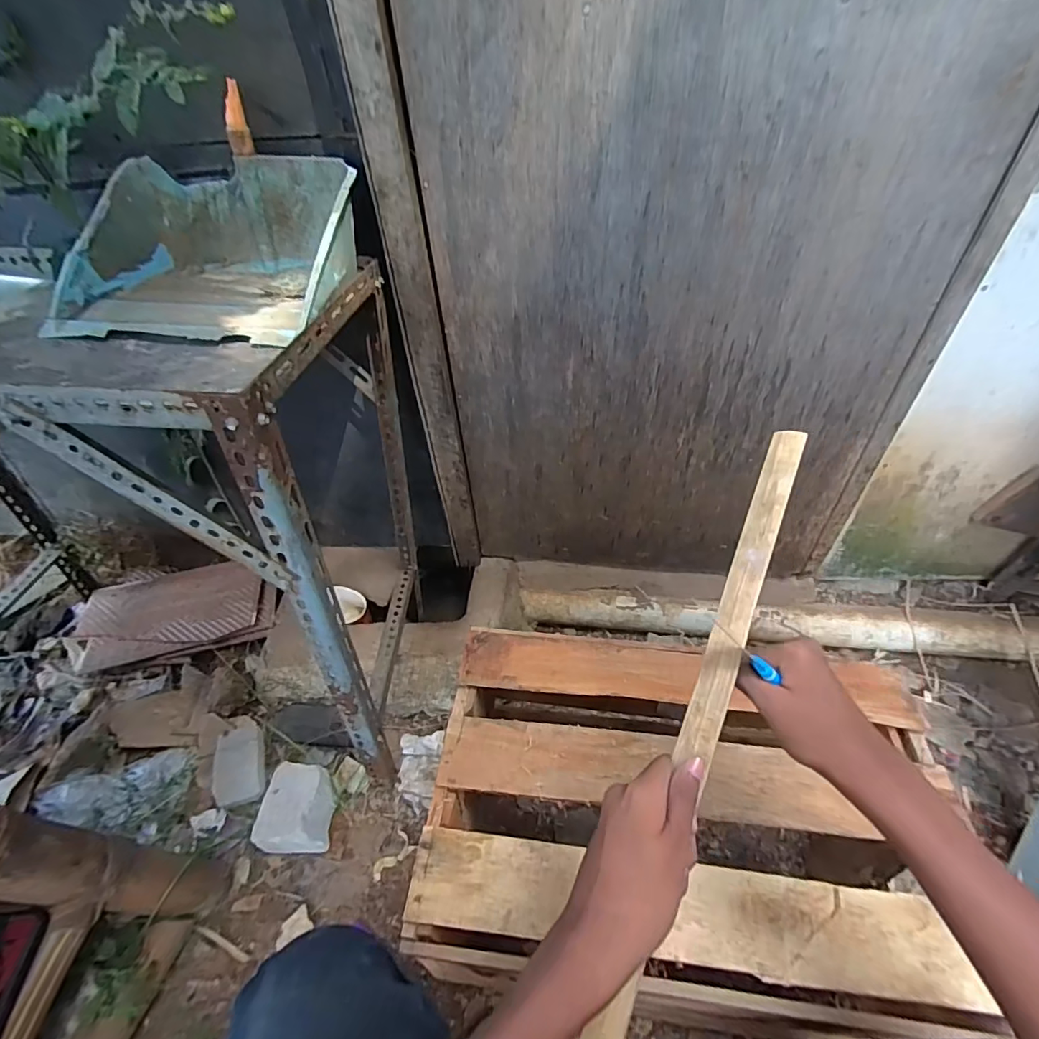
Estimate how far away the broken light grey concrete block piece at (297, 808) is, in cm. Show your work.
Opposite edges: (290, 761), (290, 854)
True size ≈ 16.0 cm
Size in pixels = 854 - 761 = 93 px
Focal length ≈ 510 px
Depth = focal length × true size / size in pixels = 510 × 16.0 / 93 = 87.7 cm
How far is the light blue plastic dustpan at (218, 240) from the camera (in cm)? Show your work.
Opposite edges: (60, 268), (357, 266)
True size ≈ 34.9 cm
Size in pixels = √((357 - 60)² + (268 - 266)²) = 297 px
Depth = focal length × true size / size in pixels = 510 × 34.9 / 297 = 59.9 cm
